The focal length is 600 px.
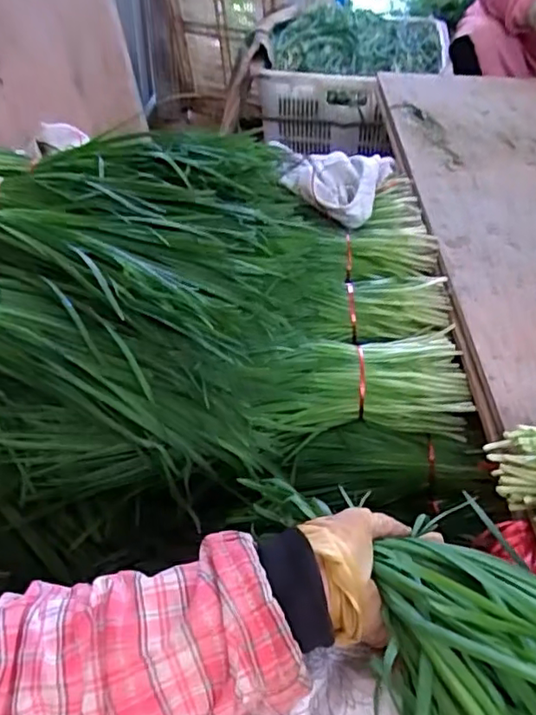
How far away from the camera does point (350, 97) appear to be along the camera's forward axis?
1.433 meters

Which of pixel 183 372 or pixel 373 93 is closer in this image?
pixel 183 372

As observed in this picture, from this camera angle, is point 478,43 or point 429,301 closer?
point 429,301

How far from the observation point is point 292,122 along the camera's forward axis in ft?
4.961

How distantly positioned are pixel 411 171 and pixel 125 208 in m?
0.465

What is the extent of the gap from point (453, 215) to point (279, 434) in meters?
0.442

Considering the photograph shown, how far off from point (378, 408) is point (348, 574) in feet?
1.123

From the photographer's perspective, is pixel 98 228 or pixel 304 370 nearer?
pixel 304 370

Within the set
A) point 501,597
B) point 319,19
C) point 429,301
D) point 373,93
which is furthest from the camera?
point 319,19

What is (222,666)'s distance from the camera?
0.288 meters

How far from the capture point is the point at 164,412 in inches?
23.74

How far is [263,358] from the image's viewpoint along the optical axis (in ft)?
2.060

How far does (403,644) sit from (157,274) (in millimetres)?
467

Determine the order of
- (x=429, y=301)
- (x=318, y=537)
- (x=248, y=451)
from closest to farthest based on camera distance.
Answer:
1. (x=318, y=537)
2. (x=248, y=451)
3. (x=429, y=301)

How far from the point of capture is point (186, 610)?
0.293 metres

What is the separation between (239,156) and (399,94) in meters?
0.705

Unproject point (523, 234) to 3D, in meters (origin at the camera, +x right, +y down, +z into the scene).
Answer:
(0.341, -0.162, 0.810)

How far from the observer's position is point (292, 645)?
0.285 metres

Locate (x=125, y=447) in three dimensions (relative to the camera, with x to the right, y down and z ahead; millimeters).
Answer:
(-142, 92, 605)

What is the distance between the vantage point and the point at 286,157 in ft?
3.017

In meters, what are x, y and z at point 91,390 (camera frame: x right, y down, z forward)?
(-0.173, 0.035, 0.600)

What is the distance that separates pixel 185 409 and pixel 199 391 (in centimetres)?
2.3

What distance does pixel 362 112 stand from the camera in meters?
1.436
